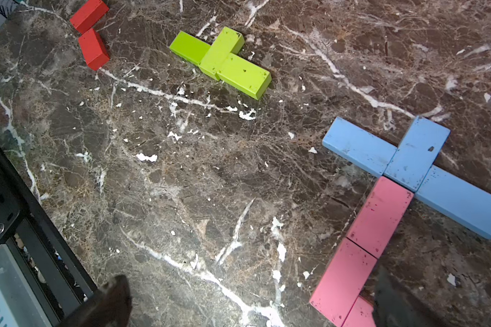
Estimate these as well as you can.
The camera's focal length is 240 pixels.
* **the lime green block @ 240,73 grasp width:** 3 centimetres
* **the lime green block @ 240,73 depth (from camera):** 29 centimetres
